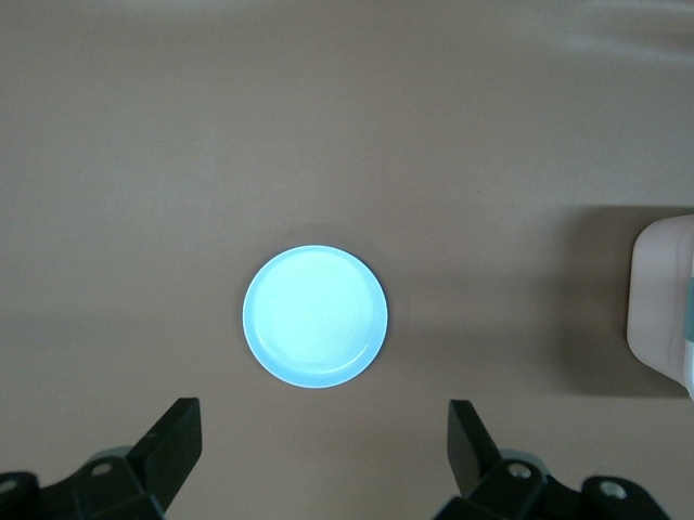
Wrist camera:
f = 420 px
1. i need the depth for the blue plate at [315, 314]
~55.1cm
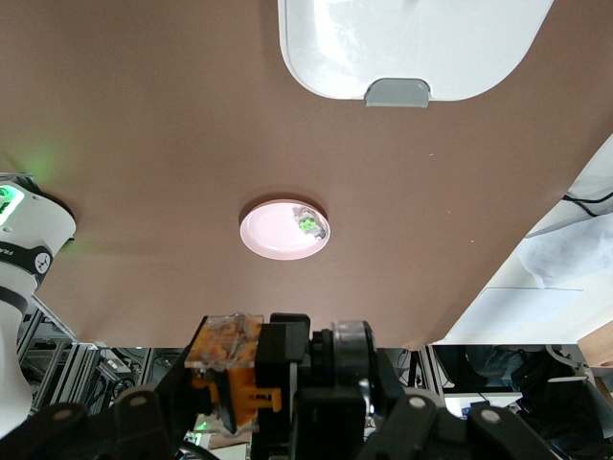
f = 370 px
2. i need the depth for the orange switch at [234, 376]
~12.1cm
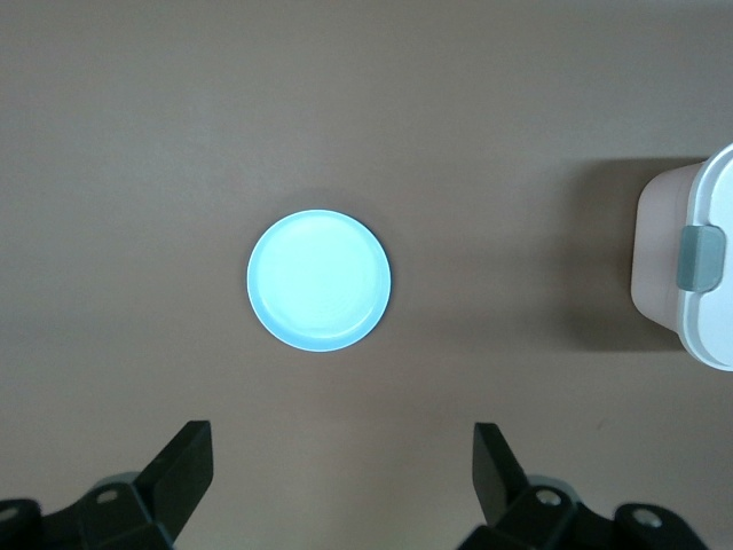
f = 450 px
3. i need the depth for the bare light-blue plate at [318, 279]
~58.6cm
